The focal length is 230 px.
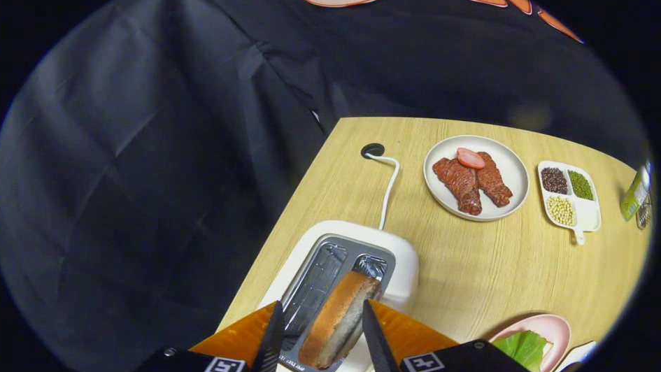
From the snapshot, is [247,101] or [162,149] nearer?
[162,149]

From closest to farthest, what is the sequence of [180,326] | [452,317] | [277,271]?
1. [452,317]
2. [277,271]
3. [180,326]

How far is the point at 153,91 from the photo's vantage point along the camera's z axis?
0.505 metres

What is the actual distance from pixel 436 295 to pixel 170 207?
2.580 ft

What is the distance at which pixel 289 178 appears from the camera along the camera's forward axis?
41.07 inches

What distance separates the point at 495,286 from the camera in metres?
0.247

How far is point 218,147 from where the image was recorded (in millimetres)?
790

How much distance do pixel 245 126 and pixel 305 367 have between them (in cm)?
88.3

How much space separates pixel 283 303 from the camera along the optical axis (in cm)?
19.9

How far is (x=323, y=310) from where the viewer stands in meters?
0.125

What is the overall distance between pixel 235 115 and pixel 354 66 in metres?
0.475

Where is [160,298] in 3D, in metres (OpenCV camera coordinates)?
(-0.600, 0.432, 0.547)

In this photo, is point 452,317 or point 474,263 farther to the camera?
point 474,263

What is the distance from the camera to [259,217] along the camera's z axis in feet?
3.311

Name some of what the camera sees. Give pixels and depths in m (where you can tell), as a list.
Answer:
- wooden table [482,264]: 0.280 m
- white toaster [402,268]: 0.175 m
- green bottle [635,195]
- pink plate [556,333]
- green leaf [523,348]

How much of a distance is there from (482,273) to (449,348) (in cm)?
29.0

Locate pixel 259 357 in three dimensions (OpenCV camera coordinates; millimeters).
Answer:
(-30, 81, 66)

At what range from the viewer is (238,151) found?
87.0 centimetres
